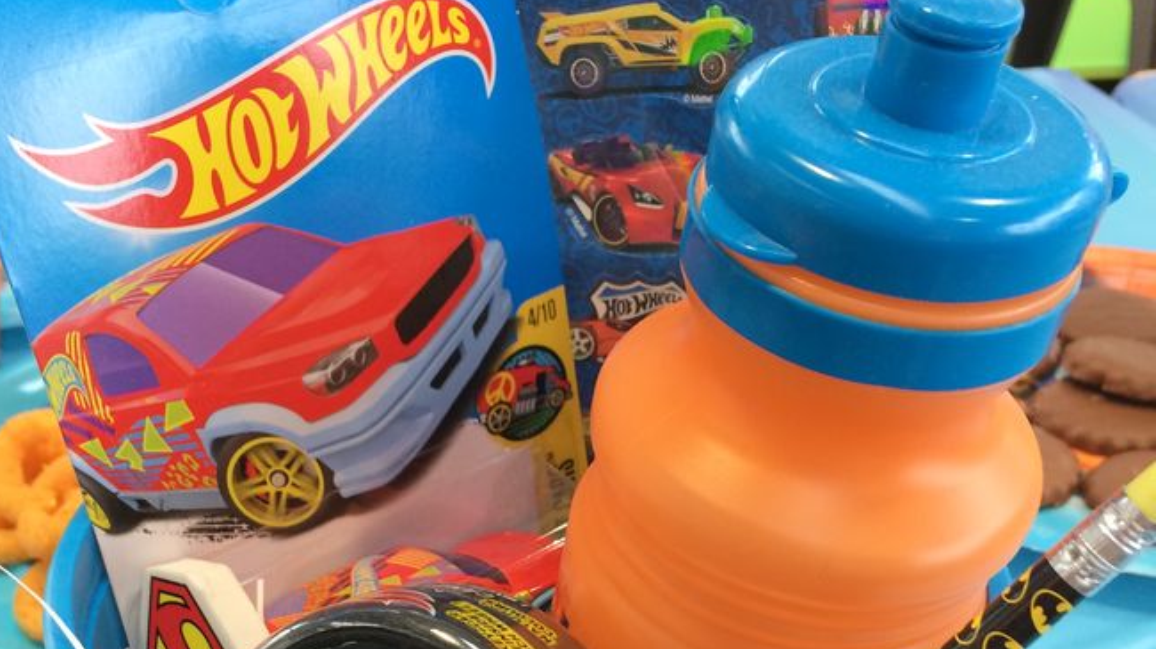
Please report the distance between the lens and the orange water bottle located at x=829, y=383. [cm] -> 39.8 centimeters
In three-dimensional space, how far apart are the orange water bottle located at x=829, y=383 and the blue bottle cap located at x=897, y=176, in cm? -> 3.9 centimeters
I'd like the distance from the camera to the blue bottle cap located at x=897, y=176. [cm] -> 37.5 centimeters
